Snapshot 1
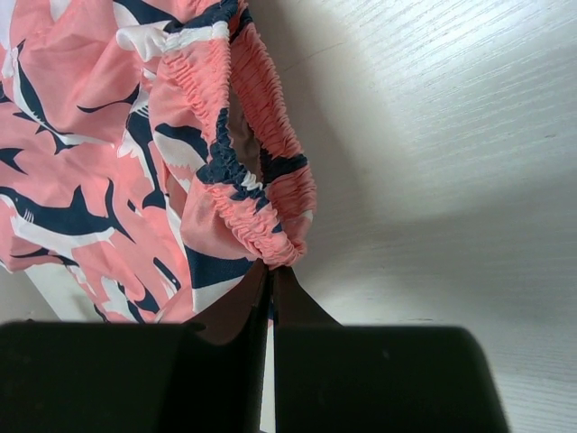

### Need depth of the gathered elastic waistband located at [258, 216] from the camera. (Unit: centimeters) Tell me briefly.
Close to 13.1 centimetres.

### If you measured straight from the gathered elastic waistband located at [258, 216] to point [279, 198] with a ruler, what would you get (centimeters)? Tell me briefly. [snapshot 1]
Around 1.7 centimetres.

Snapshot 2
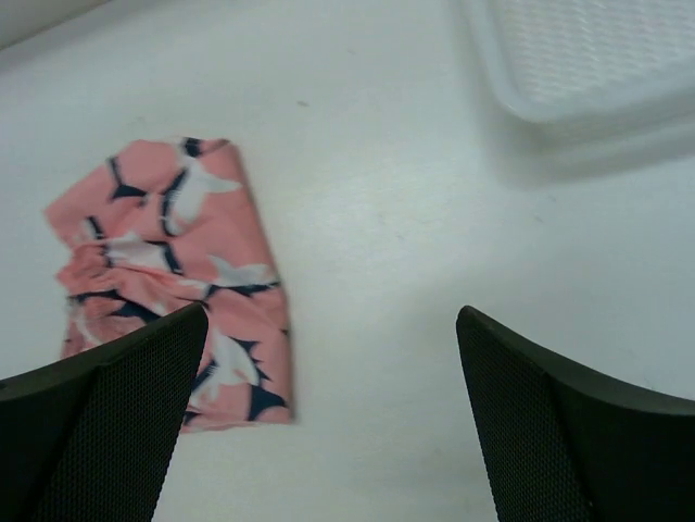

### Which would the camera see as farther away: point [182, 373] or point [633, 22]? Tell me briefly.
Point [633, 22] is further away.

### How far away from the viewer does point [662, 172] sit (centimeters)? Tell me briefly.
Maybe 36.9 centimetres.

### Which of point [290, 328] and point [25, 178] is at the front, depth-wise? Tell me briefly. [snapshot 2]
Point [290, 328] is nearer the lens.

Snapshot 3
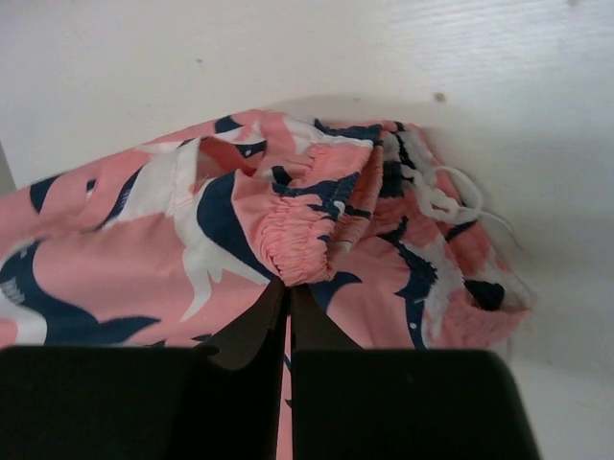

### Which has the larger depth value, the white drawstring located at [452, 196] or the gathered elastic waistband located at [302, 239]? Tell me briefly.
That would be the white drawstring.

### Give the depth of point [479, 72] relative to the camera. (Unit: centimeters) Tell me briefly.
Roughly 20.7 centimetres.

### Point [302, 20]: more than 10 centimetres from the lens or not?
yes

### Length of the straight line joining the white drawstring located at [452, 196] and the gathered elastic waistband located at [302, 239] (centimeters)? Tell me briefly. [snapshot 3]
My estimate is 13.0 centimetres.

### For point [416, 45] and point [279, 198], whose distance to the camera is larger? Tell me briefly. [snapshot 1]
It's point [279, 198].

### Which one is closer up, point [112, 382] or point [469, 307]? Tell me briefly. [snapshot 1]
Point [112, 382] is in front.

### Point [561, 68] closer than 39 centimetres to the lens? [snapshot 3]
yes

